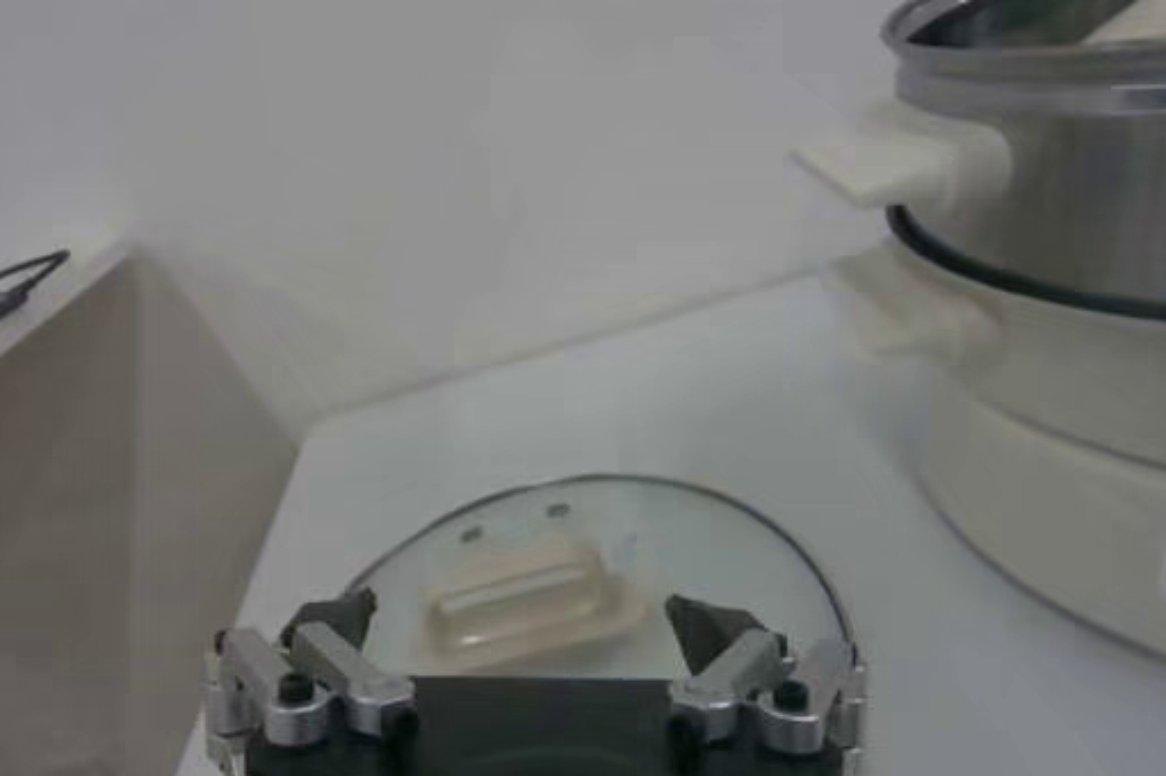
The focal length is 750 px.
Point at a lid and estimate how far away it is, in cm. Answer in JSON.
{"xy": [523, 589], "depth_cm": 34.9}
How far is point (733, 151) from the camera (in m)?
0.57
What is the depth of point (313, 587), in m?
0.48
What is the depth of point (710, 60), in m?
0.54
